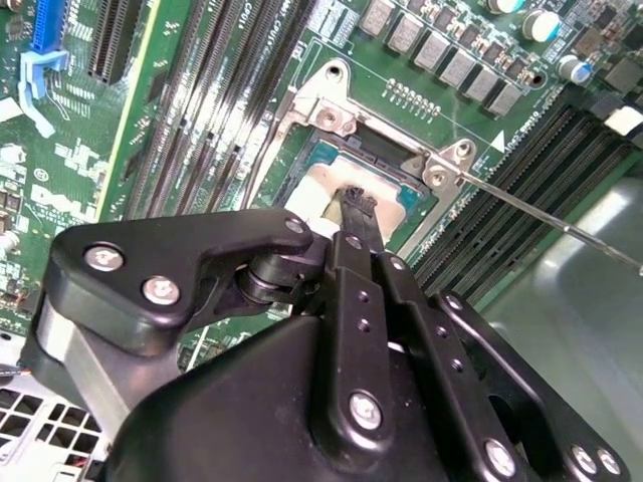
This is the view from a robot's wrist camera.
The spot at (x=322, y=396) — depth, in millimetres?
Approximately 64 mm
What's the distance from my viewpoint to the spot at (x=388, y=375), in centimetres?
Approximately 7 cm
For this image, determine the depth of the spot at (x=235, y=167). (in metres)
Approximately 0.15 m
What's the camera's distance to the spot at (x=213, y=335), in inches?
Approximately 8 in
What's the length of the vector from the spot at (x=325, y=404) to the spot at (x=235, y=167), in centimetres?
Approximately 11 cm
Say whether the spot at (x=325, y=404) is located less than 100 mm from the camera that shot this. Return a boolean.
True
